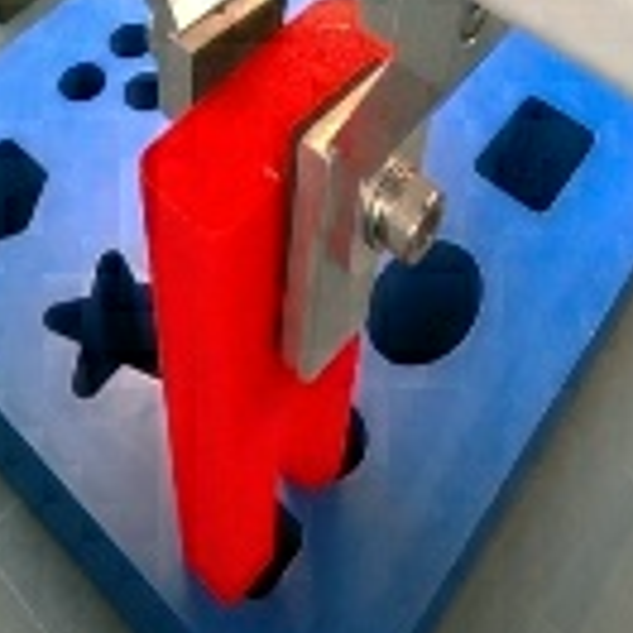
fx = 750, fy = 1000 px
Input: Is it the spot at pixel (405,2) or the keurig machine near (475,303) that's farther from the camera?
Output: I don't see the keurig machine anywhere in the frame.
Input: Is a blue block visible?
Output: Yes
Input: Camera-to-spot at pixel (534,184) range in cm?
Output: 32.0 cm
